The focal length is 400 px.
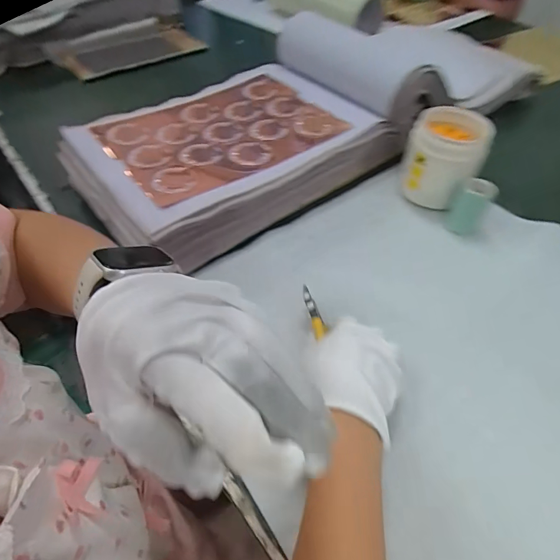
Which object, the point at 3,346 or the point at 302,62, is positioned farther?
the point at 302,62

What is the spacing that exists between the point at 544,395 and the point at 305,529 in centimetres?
26.4

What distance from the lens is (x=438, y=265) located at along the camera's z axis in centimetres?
46.4

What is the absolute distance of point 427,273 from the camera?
46.2 cm

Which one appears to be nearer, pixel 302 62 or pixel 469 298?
pixel 469 298

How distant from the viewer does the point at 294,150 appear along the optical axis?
0.537 metres

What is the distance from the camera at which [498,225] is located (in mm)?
515

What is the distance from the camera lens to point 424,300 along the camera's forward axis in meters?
0.448

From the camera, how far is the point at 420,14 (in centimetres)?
108.6

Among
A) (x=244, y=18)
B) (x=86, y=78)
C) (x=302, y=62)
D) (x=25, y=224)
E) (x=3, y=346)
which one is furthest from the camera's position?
(x=244, y=18)

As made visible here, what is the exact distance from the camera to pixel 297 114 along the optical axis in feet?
1.944

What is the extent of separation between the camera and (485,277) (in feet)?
1.488

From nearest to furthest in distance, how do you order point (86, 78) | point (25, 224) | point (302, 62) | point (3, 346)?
point (3, 346), point (25, 224), point (86, 78), point (302, 62)

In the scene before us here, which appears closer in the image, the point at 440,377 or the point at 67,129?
the point at 440,377

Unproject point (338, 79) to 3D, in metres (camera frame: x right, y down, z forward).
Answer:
(0.132, -0.449, 0.900)

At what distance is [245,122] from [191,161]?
4.82 inches

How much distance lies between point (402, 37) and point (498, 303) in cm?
63.6

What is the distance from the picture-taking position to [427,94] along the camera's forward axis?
0.564 metres

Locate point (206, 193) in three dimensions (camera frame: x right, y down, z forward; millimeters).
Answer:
(-85, -100, 466)

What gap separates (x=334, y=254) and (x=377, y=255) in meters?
0.052

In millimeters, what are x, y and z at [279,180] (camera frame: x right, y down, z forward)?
(0, -125, 500)

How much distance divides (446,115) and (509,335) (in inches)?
11.77

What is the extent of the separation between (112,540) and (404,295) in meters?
0.351
